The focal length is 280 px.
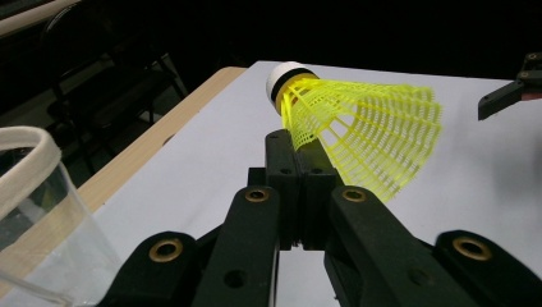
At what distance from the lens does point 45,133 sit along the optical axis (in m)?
0.122

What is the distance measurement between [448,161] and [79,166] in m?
1.674

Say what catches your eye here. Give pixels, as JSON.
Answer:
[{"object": "shuttlecock", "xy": [358, 128]}]

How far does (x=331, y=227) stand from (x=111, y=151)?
1.156m

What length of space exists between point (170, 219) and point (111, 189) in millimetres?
137

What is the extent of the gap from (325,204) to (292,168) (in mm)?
15

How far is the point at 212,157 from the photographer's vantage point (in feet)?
1.272

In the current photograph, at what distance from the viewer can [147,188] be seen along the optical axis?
366 millimetres

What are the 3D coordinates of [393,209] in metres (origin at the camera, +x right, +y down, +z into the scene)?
(0.125, 0.057, 0.284)

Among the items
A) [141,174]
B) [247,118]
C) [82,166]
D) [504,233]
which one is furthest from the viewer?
[82,166]

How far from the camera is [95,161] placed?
4.403 ft

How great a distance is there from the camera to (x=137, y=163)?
0.435 metres

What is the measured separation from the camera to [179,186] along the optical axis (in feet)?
1.180

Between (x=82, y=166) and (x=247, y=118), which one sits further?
(x=82, y=166)

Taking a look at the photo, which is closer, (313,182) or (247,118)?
(313,182)

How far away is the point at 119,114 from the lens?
1.009 m

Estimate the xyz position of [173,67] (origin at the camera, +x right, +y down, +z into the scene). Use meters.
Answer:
(-0.479, -0.423, 1.352)

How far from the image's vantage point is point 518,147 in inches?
12.25
